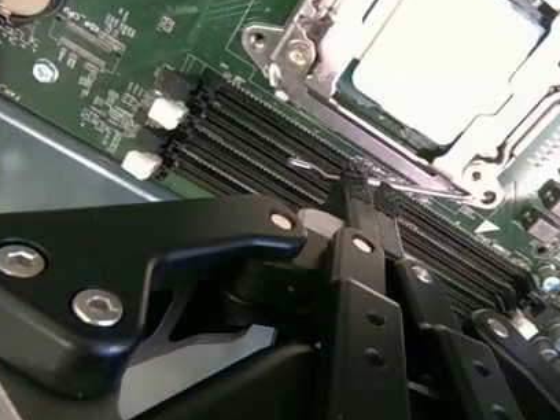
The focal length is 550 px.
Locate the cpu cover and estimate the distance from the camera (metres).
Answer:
(503, 143), 0.172 metres

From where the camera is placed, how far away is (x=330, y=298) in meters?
0.10

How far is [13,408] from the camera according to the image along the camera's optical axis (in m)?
0.07

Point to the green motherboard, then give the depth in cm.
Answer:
[113, 15], 17.0 cm

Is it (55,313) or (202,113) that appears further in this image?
(202,113)

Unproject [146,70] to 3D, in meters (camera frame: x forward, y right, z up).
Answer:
(0.178, -0.042, 0.044)

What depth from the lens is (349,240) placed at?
11.7cm

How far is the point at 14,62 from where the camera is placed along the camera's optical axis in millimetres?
181

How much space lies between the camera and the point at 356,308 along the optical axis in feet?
0.30

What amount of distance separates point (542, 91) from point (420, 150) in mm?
40

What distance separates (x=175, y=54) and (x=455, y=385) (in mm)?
133

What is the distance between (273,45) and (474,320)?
0.332 feet

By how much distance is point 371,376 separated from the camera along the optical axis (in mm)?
76

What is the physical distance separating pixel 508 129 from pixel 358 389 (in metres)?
0.12

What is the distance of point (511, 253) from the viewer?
0.20m

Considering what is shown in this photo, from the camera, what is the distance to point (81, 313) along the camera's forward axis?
0.07 meters

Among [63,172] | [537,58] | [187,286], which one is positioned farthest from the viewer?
[63,172]

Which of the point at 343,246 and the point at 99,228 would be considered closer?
the point at 99,228

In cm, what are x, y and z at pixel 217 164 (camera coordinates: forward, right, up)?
(18.8, -2.1, 1.5)
